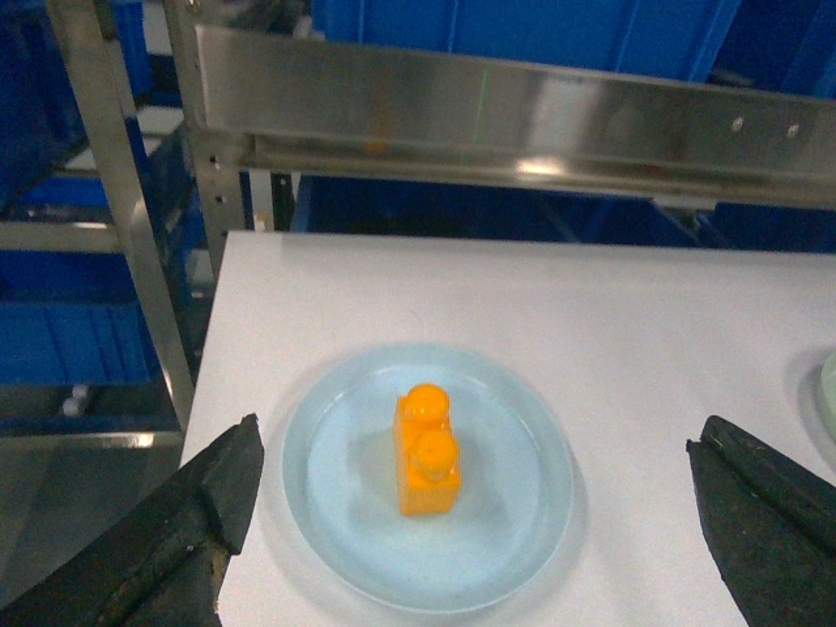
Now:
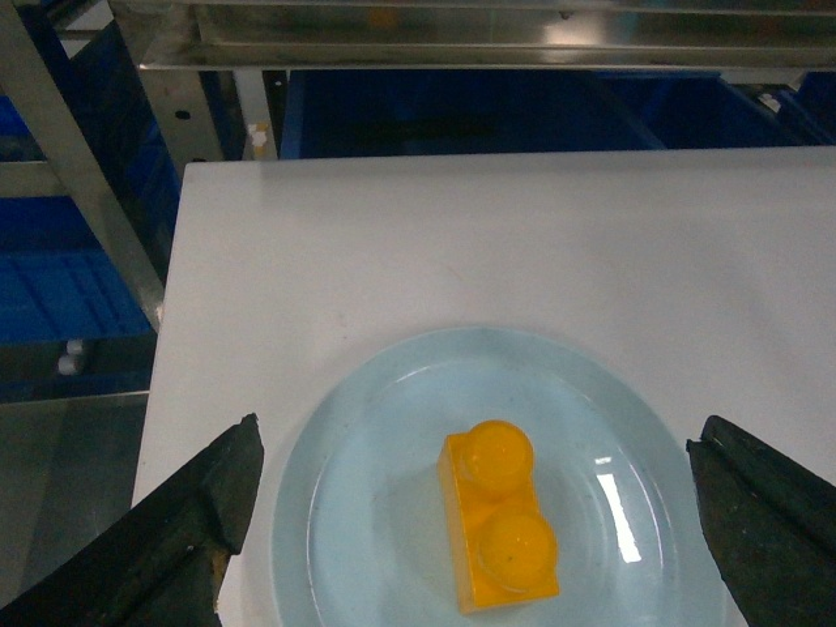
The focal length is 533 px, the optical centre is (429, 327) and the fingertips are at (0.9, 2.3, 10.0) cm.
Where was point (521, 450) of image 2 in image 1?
[442, 399]
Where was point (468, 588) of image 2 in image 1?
[405, 483]
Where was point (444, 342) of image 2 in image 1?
[403, 352]
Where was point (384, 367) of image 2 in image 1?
[360, 365]
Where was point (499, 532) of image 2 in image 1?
[424, 441]
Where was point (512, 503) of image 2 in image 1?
[434, 429]
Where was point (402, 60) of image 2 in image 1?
[394, 173]
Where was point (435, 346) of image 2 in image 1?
[396, 354]
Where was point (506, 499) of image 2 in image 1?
[430, 427]
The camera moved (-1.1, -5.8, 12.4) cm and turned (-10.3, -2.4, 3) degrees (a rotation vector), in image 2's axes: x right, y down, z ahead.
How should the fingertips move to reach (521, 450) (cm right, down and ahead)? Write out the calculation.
Match in image 1: (442, 399)
Lens distortion: small
With the camera's turn undone = (442, 399) rotated by (10.3, 2.4, -3) degrees = (465, 301)
Parallax in y = 301 - 450 = -149 px
Pixels from centre = 301 - 327 = -26 px
Depth = (focal length * move down - pixels from centre * move ahead) / parallax = (533 * (-5.8) - (-26) * 12.4) / (-149) = (-3091.4 - (-322.4)) / (-149) = -2769 / (-149) = 18.6 cm
Right of the camera = (x - centre x) * depth / focal length = (521 - 429) * 18.6 / 533 = 3.2 cm
Down from the camera = (y - centre y) * depth / focal length = (450 - 327) * 18.6 / 533 = 4.3 cm
Offset = (right, down, depth) - fingertips = (3.2, 4.3, 18.6) - (0.9, 2.3, 10.0) = (2.3, 2.0, 8.6) cm
Would closing now pinch that exact spot? no
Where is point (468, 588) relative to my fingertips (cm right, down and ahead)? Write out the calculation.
Match in image 1: (405, 483)
Lens distortion: small
With the camera's turn undone = (405, 483) rotated by (10.3, 2.4, -3) degrees = (433, 384)
Parallax in y = 384 - 588 = -204 px
Pixels from centre = 384 - 327 = 57 px
Depth = (focal length * move down - pixels from centre * move ahead) / parallax = (533 * (-5.8) - 57 * 12.4) / (-204) = (-3091.4 - 706.8) / (-204) = -3798.2 / (-204) = 18.6 cm
Right of the camera = (x - centre x) * depth / focal length = (468 - 429) * 18.6 / 533 = 1.4 cm
Down from the camera = (y - centre y) * depth / focal length = (588 - 327) * 18.6 / 533 = 9.1 cm
Offset = (right, down, depth) - fingertips = (1.4, 9.1, 18.6) - (0.9, 2.3, 10.0) = (0.5, 6.8, 8.6) cm
Would closing now pinch that exact spot? no
